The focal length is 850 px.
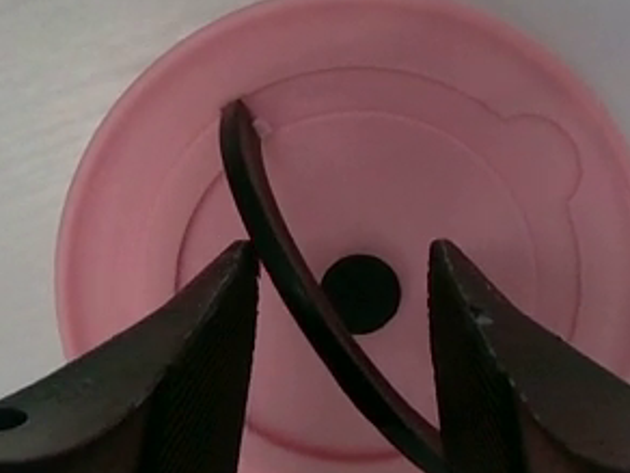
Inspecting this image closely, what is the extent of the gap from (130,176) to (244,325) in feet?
0.155

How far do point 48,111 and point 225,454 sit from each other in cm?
9.4

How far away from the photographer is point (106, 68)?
17.8 centimetres

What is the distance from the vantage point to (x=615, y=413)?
79mm

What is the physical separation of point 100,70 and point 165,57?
0.025 metres

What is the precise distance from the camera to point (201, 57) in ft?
0.521

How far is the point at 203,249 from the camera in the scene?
0.172m

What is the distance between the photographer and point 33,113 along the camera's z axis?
181 mm

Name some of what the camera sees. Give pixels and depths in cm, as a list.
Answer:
- pink lid (531,197): 16.5 cm

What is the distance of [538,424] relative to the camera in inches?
2.99

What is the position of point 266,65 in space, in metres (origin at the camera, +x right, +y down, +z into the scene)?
(-0.009, -0.033, 0.160)

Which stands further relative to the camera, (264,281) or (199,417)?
(264,281)

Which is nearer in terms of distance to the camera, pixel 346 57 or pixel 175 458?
pixel 175 458

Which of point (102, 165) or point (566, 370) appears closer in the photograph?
point (566, 370)

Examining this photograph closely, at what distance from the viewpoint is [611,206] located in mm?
164

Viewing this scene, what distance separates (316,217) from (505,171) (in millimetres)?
38

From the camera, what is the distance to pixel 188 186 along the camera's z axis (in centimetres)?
16.8

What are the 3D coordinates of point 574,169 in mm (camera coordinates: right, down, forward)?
(51, -13, 163)
